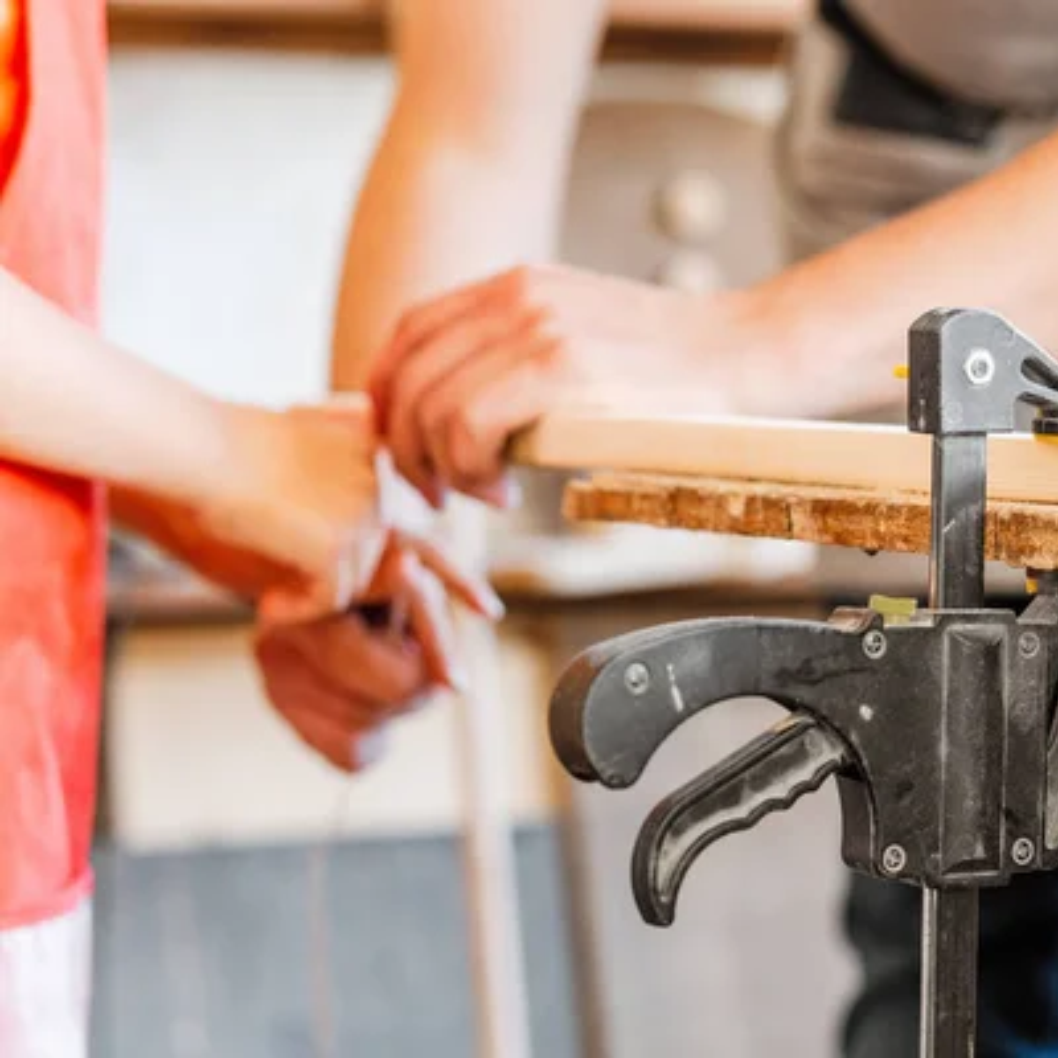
Give me a length estimate for the clamp handle at [691, 683].
12 cm
